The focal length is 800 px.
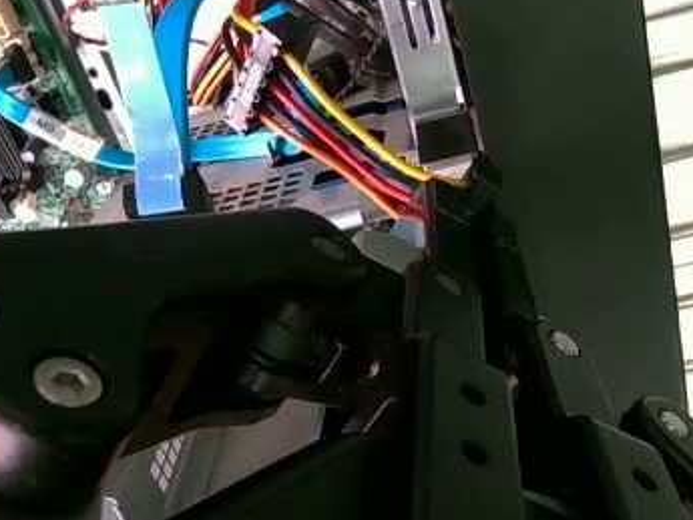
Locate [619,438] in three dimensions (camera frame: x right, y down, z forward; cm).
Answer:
(3.5, 2.3, 9.8)

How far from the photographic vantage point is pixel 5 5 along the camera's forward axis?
307mm

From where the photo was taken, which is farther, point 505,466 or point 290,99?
point 290,99

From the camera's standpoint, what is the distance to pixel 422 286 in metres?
0.117

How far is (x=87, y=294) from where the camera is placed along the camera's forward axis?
83mm

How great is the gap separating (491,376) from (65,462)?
0.052 meters

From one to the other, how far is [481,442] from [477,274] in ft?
0.194

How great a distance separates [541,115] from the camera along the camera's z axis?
0.523ft

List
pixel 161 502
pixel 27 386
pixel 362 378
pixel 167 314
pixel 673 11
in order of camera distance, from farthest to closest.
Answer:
pixel 673 11
pixel 161 502
pixel 362 378
pixel 167 314
pixel 27 386

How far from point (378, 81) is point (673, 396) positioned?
138 millimetres

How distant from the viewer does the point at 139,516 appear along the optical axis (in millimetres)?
248

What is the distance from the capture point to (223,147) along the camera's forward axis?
0.881 feet

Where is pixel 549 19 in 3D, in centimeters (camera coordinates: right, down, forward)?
(3.8, -4.6, 15.0)

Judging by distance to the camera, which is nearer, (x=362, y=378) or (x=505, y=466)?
(x=505, y=466)

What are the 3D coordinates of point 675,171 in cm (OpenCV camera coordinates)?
(14.7, -3.9, 34.8)

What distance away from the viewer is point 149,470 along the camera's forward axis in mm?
266

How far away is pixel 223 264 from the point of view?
0.100m

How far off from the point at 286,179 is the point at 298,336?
138 millimetres

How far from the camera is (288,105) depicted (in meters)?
0.157

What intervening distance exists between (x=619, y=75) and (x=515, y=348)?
0.064m

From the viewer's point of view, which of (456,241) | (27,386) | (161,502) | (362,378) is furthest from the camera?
(161,502)

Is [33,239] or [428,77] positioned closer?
[33,239]

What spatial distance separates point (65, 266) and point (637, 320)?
5.40 inches
